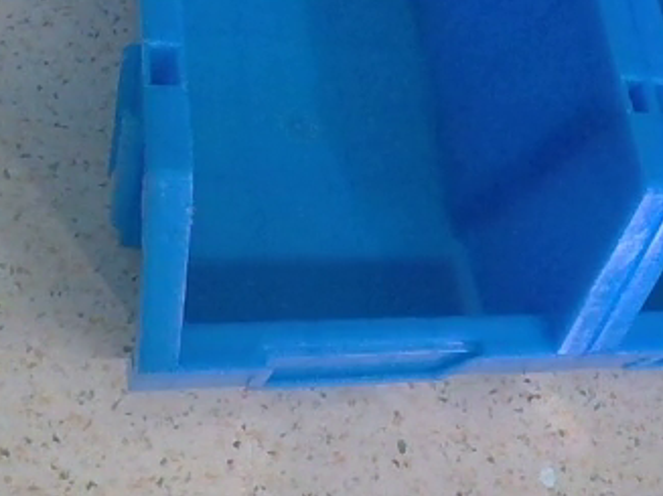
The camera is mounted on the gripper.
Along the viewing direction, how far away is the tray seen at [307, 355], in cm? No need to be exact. 24
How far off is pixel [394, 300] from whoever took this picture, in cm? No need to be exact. 32
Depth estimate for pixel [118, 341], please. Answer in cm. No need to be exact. 28
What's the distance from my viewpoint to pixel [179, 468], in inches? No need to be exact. 11
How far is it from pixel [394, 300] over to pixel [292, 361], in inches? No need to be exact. 3
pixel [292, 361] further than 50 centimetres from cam no
